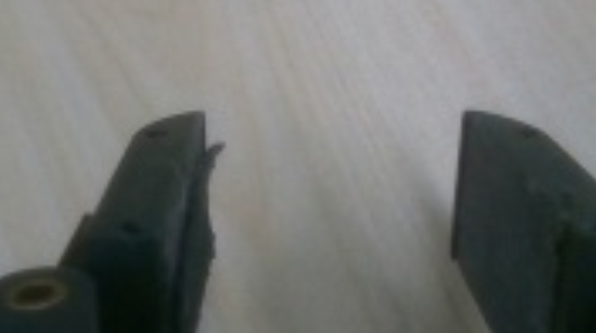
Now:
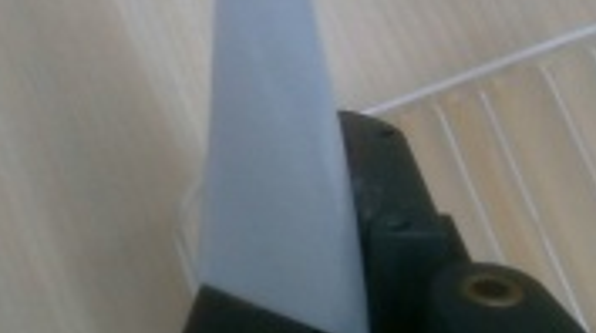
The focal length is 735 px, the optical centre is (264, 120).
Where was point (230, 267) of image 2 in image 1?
moved
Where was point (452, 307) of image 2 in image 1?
on the gripper
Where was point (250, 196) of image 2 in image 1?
moved
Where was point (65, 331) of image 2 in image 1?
out of view
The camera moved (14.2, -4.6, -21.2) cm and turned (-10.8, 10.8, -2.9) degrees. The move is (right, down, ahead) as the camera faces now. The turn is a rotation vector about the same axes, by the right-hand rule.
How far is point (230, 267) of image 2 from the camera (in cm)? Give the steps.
In image 1: it moved, so can't triangulate
Depth by eye ≈ 7.7 cm
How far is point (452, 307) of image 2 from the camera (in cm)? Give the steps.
In image 1: it moves with the camera, so can't triangulate
Depth by eye ≈ 6.9 cm
